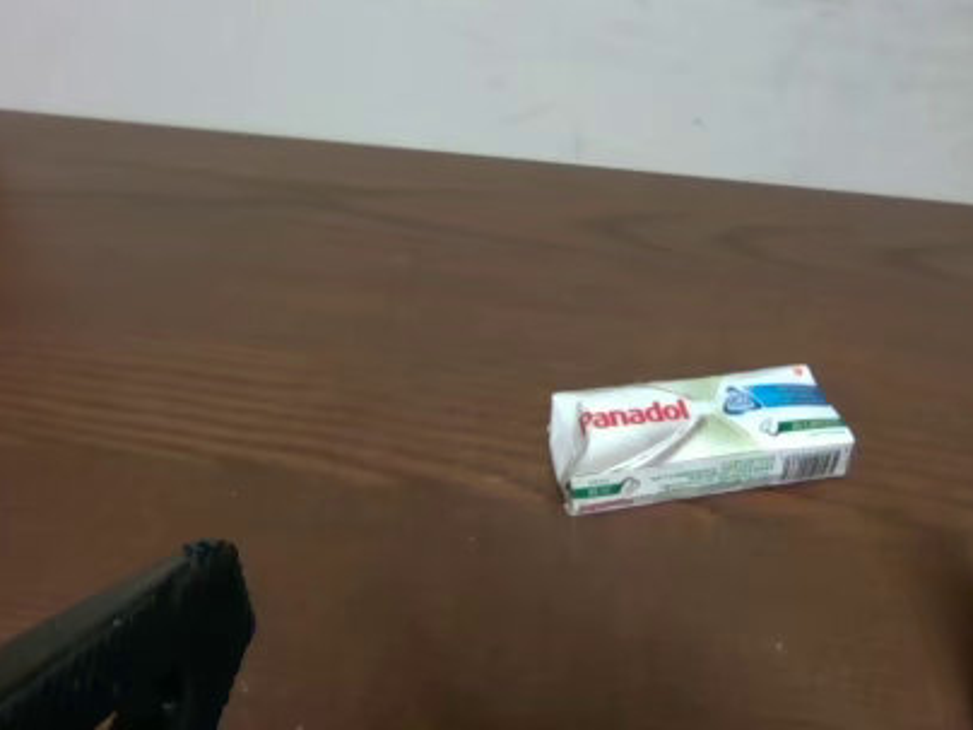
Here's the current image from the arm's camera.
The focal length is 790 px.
Operator: depth from camera for the Panadol box seen at (702, 444)
I need it in centimeters. No need to be exact. Digits only.
Robot: 32
Operator: what length is the Panadol box seen at (702, 444)
I need it in centimeters. No need to be exact. Digits only.
Robot: 13
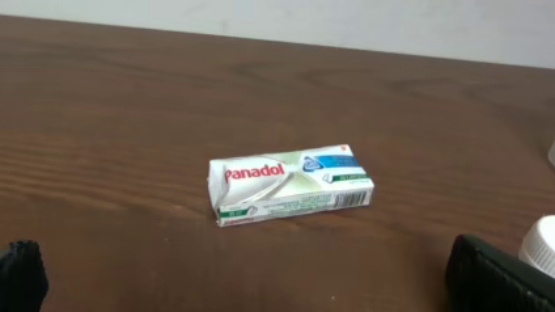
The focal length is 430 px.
Operator: depth from camera for the white Panadol box seen at (291, 188)
I need it in centimeters. No need to be exact. Digits only.
Robot: 32
Operator: what length is the white Panadol box seen at (291, 188)
I need it in centimeters. No need to be exact. Digits only.
Robot: 13
